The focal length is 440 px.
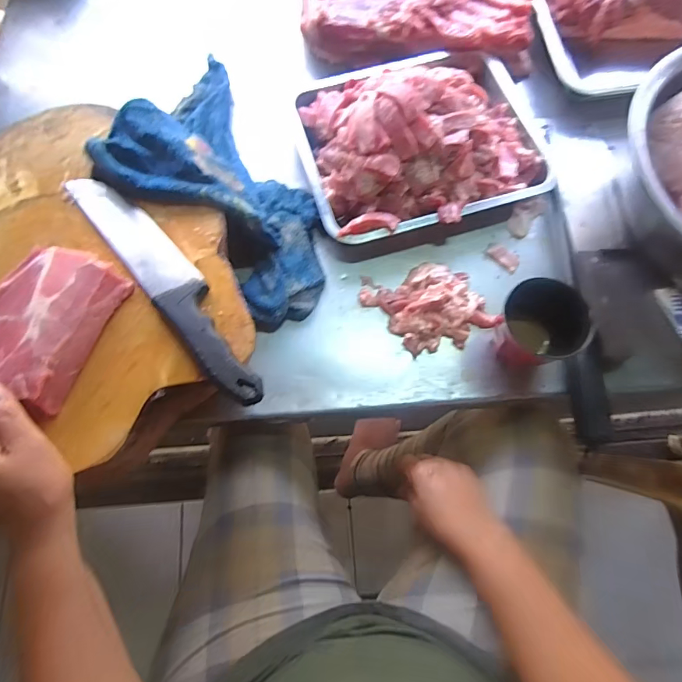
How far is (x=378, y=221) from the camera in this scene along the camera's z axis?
519 millimetres

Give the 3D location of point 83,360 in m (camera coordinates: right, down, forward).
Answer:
(-0.231, 0.016, 0.391)

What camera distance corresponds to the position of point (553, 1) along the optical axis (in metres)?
0.65

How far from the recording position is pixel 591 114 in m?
0.64

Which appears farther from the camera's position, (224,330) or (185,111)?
(185,111)

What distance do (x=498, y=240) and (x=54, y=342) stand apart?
50.2 centimetres

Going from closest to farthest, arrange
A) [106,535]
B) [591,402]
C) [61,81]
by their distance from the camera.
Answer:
[591,402] < [61,81] < [106,535]

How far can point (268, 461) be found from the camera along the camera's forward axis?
19.91 inches

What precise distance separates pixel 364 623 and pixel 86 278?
416 mm

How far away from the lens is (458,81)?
0.54 metres

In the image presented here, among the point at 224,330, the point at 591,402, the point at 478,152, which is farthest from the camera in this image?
the point at 478,152

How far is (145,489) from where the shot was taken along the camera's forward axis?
1.02m

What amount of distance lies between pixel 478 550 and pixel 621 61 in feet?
2.43

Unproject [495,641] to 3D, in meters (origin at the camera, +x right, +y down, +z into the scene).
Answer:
(0.141, 0.275, 0.432)

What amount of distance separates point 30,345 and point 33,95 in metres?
0.49

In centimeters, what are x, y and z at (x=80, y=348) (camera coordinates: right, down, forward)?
(-23.0, 0.6, 38.5)

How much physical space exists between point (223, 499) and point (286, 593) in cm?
11.3

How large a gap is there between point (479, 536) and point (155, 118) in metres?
0.56

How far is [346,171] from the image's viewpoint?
0.53 metres

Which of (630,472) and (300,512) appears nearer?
(300,512)

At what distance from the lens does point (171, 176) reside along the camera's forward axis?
1.525 feet

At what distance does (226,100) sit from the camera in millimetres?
604
